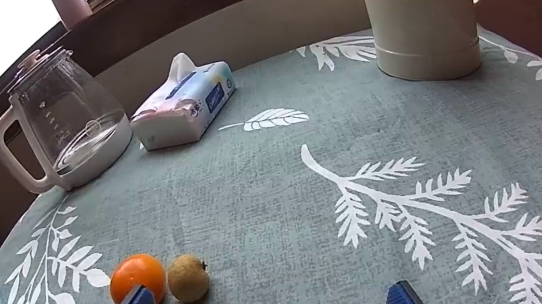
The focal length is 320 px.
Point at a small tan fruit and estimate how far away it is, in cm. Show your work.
Position in the image: (188, 278)
Endpoints: (181, 254), (194, 301)
Apparent span = √((194 - 181)² + (301 - 254)²) = 49 px
Actual span ≈ 2.9 cm
Depth = focal length · actual span / apparent span = 320 · 2.9 / 49 = 18.9 cm
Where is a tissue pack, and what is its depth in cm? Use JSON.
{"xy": [176, 114], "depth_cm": 33.4}
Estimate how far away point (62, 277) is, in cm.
26.1
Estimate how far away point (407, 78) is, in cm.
29.5
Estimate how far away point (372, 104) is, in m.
0.270
